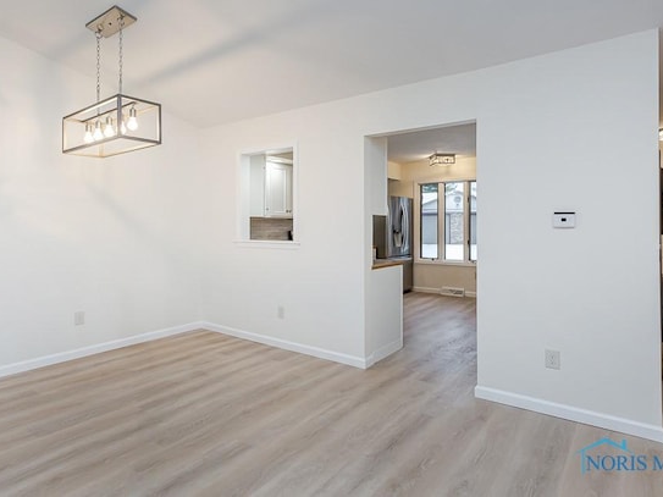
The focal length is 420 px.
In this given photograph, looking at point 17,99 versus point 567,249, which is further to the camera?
point 17,99

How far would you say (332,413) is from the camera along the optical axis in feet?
9.49

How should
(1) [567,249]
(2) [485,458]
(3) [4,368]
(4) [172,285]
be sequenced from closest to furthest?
1. (2) [485,458]
2. (1) [567,249]
3. (3) [4,368]
4. (4) [172,285]

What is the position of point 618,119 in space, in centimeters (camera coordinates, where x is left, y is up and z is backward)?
(-174, 78, -262)

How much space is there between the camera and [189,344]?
4.54 metres

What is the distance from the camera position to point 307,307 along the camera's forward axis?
4.20 metres

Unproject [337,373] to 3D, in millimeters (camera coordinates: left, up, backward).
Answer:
(-50, -1082, -3678)

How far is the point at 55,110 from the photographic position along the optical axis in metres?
3.87

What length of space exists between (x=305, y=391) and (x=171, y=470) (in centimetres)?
125

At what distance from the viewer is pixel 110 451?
2.38 m

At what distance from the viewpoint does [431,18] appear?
2.66 meters

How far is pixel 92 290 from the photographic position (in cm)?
418

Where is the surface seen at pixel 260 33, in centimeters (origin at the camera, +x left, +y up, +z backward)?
(52, 157, -308)

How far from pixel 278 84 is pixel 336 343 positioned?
243 cm

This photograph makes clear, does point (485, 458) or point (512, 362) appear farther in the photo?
point (512, 362)

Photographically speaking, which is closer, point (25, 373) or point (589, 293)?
point (589, 293)

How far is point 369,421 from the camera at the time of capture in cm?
277

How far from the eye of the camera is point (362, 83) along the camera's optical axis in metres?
3.55

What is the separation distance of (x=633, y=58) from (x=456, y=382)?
2507mm

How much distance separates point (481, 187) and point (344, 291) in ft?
4.98

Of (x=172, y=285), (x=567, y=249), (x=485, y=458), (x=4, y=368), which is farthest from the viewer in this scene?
(x=172, y=285)

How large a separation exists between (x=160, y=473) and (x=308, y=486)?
2.56ft

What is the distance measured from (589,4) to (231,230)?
379 centimetres
